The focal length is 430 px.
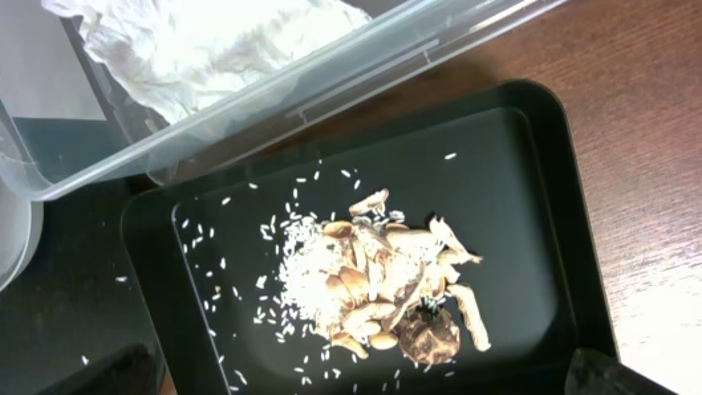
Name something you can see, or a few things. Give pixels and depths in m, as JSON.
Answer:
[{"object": "shallow black tray", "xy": [542, 212], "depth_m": 0.261}]

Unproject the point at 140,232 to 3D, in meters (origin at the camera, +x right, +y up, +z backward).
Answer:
(-0.148, -0.025, -0.303)

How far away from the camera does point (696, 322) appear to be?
250 millimetres

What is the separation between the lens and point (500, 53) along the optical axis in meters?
0.257

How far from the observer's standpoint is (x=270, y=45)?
0.257 m

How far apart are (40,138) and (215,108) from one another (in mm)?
113

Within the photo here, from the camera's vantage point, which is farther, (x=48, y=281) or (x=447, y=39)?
(x=48, y=281)

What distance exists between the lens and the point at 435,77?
26.6 centimetres

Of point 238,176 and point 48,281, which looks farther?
point 48,281

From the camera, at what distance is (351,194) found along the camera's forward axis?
0.284 metres

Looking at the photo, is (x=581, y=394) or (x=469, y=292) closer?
(x=581, y=394)

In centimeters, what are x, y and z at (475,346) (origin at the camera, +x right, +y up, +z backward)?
(8.2, -9.8, -27.8)

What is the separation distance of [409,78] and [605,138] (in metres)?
0.121

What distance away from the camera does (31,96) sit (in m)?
0.238

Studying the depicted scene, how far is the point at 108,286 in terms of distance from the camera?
332mm

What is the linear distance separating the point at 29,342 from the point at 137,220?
16.4 centimetres

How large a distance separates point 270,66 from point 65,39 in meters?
0.141

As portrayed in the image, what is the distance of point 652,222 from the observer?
0.817ft
